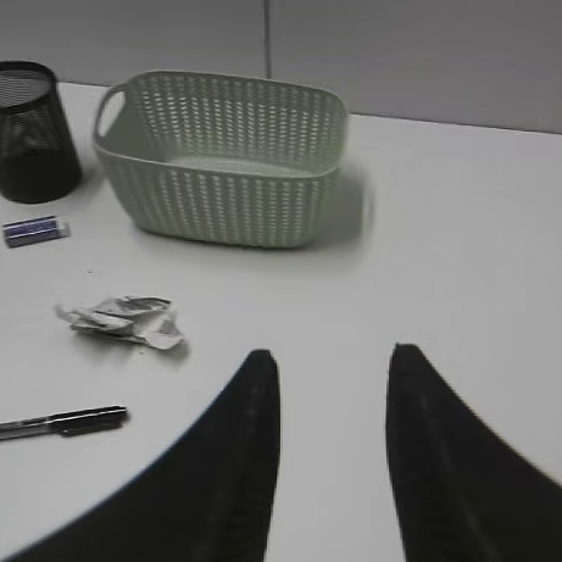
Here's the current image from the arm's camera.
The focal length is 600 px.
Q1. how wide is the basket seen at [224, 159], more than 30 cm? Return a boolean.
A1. False

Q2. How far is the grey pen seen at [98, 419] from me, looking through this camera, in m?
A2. Around 0.397 m.

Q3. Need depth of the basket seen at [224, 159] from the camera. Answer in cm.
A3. I'd estimate 61.2 cm.

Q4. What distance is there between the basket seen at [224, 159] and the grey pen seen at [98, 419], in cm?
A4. About 30.5 cm.

